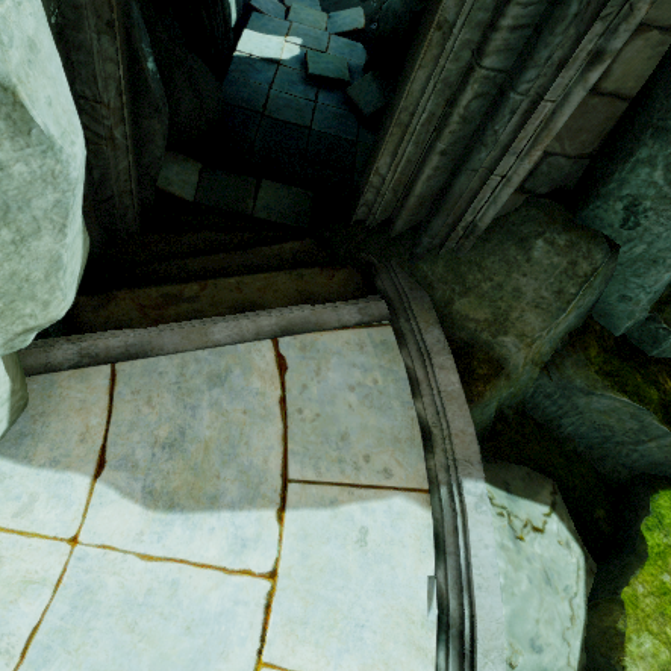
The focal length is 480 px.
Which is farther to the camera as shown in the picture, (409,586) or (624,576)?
(624,576)

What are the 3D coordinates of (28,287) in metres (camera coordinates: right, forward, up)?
(-1.62, 2.44, 0.25)

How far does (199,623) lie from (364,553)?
129 centimetres

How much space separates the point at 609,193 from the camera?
396 centimetres

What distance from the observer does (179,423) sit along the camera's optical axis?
3935 millimetres

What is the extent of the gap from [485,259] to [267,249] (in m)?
2.36

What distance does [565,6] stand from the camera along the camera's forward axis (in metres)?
3.09

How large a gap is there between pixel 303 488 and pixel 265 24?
9044 millimetres

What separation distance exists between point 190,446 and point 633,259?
4.13 metres

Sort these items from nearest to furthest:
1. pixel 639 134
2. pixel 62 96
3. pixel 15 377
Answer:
pixel 62 96
pixel 15 377
pixel 639 134

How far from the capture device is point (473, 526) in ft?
13.1

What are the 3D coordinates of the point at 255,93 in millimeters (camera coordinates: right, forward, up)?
(-1367, 7981, 4070)

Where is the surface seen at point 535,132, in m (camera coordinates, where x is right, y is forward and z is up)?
(1.53, 3.80, 1.57)

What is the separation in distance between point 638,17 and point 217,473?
4.19m

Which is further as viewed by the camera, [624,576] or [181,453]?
[624,576]

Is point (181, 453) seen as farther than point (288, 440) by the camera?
No

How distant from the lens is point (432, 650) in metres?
3.61

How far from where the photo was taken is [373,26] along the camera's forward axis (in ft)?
32.0

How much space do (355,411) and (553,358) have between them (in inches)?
90.3

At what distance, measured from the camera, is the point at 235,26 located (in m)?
8.97

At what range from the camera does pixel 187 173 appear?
643cm

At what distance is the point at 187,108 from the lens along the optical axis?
6.36 m

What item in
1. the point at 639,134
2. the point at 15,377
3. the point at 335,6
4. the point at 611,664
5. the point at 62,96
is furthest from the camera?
the point at 335,6
